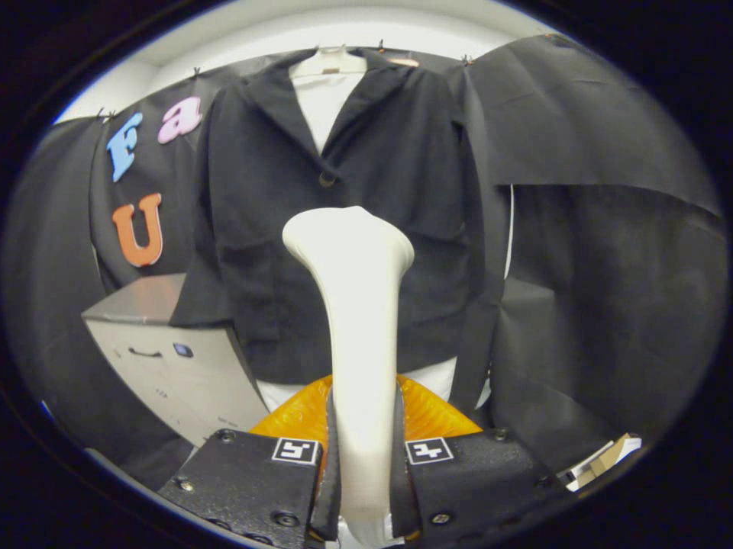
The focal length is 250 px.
[request] Which would the camera see as farther away: the grey cabinet seen at 179,358 or the white shirt seen at 324,103?
[reply] The grey cabinet.
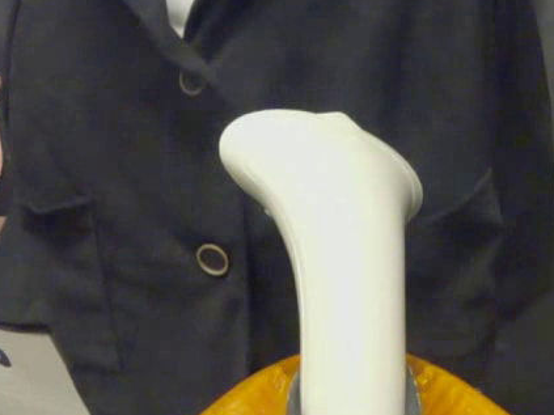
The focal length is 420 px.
[request] Which would the camera see as farther away: the point at 41,403 or the dark jacket seen at 296,94?
[reply] The point at 41,403.
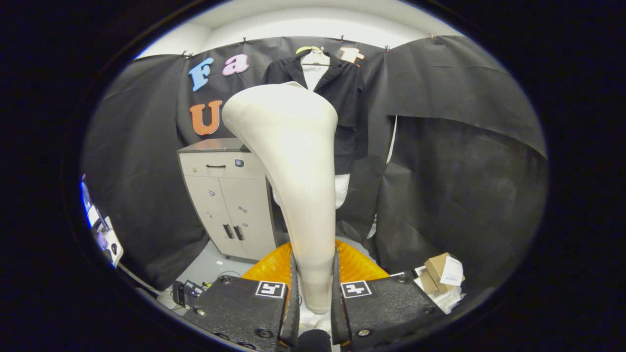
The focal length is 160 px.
[request] Which would the camera see as farther away: the point at 214,271 or the black jacket seen at 345,102?
[reply] The point at 214,271.
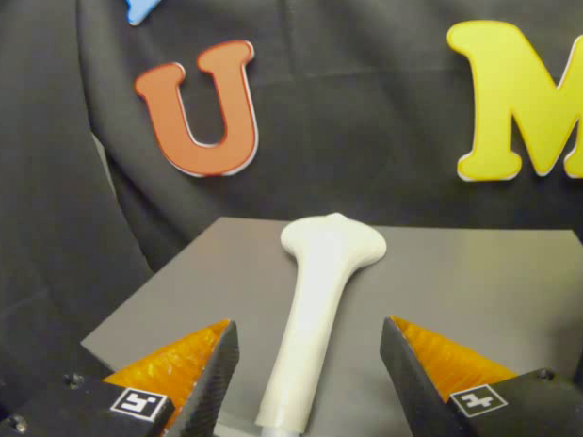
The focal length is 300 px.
[request] Which would the camera see as farther away: the point at 483,169 or the grey table seen at 492,286?
[reply] The point at 483,169.
